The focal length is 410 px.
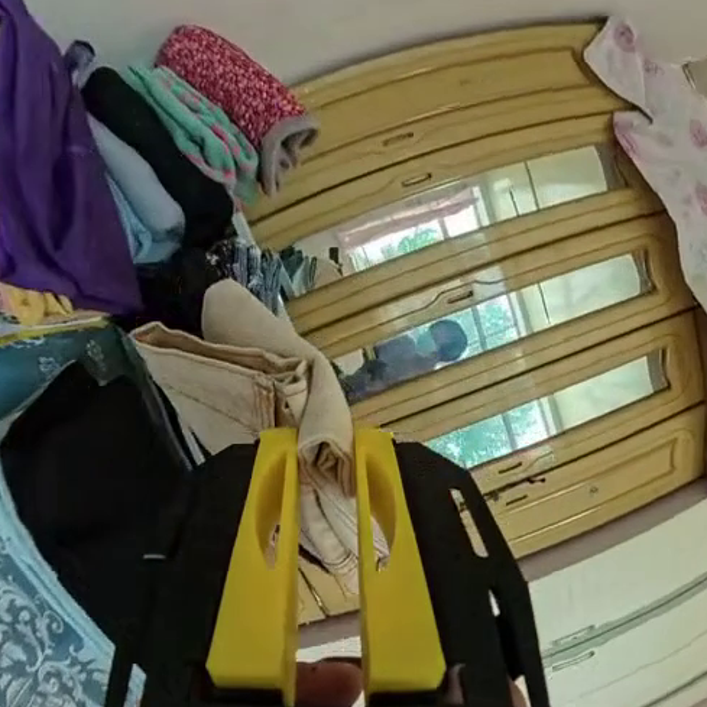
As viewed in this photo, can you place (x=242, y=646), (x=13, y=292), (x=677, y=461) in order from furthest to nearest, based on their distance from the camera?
(x=677, y=461) > (x=13, y=292) > (x=242, y=646)

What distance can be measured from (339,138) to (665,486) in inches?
71.41

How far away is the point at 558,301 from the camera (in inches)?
50.62

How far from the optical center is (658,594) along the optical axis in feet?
4.545

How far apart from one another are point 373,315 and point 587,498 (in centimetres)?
110.8

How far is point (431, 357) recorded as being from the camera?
4.451 feet

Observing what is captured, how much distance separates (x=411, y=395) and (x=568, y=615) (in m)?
1.255

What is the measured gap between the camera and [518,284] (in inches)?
50.26

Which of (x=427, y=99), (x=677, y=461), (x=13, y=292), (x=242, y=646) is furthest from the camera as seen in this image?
(x=677, y=461)

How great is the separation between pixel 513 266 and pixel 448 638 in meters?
1.347

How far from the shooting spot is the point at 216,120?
66.3cm

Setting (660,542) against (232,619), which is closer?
(232,619)

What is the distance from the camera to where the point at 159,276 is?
0.708 metres

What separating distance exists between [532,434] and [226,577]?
1.504 m

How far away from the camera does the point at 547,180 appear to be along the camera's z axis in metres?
1.189

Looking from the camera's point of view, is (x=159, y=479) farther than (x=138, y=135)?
No

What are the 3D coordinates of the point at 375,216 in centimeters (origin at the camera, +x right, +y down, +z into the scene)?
(6.8, -42.6, 124.3)

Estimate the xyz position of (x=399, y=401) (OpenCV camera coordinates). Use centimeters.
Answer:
(15.9, 15.9, 138.6)

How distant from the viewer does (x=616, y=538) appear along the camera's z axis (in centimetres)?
136.8

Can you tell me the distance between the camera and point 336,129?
44.84 inches

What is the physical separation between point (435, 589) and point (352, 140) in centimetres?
127.6

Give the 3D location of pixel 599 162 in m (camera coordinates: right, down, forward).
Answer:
(0.802, -0.668, 1.162)

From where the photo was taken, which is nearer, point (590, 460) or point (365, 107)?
point (365, 107)
